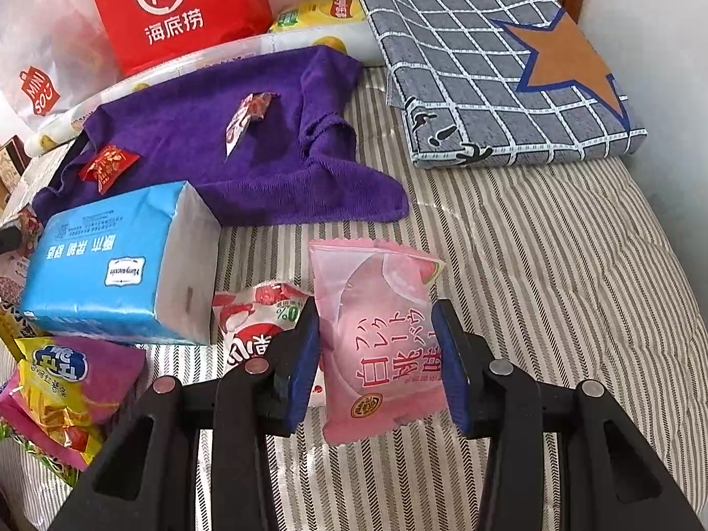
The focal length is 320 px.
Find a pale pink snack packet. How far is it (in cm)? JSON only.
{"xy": [379, 346], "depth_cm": 9.1}
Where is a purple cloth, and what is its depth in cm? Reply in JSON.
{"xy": [166, 117], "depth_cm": 29.1}
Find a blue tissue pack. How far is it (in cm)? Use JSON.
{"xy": [123, 267], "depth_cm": 11.9}
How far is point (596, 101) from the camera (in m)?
0.240
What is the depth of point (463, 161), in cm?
21.2
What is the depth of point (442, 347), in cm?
9.3
